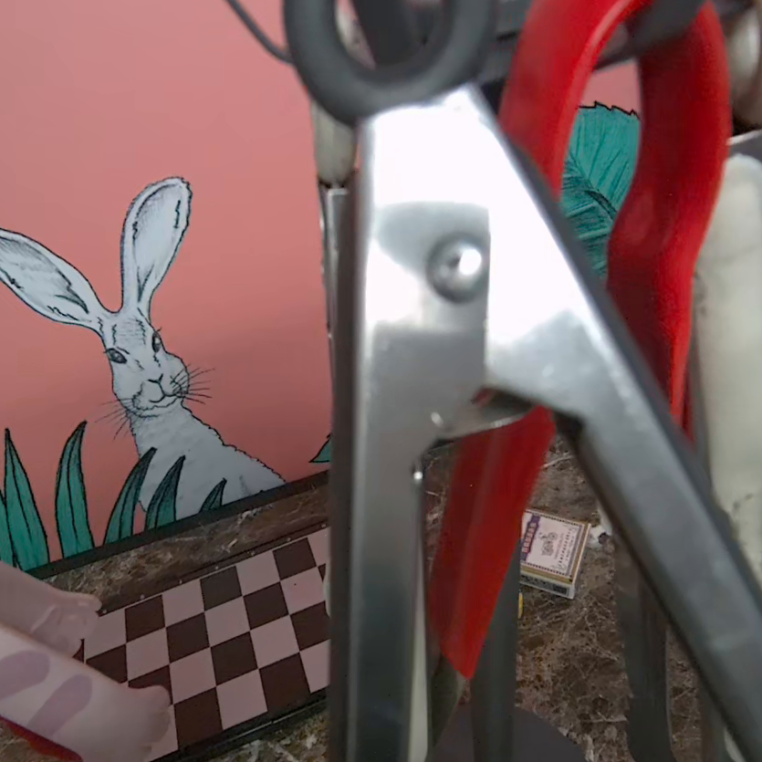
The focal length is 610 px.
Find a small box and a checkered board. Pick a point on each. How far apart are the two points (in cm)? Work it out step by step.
Small box: at (551, 548), depth ~ 49.0 cm
Checkered board: at (229, 640), depth ~ 46.8 cm
Difference in the image plane ~ 26.0 cm
Depth difference = 49.0 - 46.8 = 2.2 cm
Total distance = sqrt(difference in the image plane**2 + depth difference**2) = sqrt(26.0**2 + 2.2**2) = 26.1 cm
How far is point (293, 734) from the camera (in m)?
0.440
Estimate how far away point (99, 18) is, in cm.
39.0
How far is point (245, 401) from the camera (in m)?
0.581
